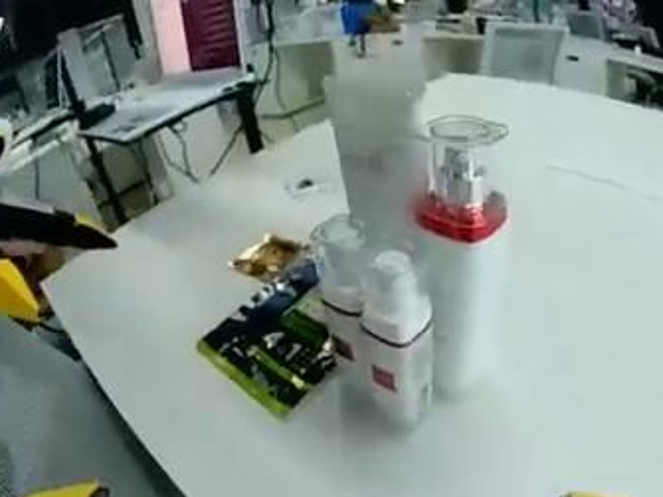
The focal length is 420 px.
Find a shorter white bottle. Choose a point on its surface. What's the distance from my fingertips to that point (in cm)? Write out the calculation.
Where the fingertips would meet: at (355, 471), depth ≈ 12.8 cm
Shorter white bottle: at (396, 303), depth ≈ 18.1 cm
Ahead = object depth - fingertip depth = 18.1 - 12.8 = 5.3 cm
Right of the fingertips ≈ 2.2 cm
Down from the fingertips ≈ -5.4 cm
Total distance = sqrt(ahead^2 + right^2 + down^2) = sqrt(5.3^2 + 2.2^2 + (-5.4)^2) = 7.9 cm
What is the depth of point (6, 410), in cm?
22.0
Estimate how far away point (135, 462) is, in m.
0.274
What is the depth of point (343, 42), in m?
2.601
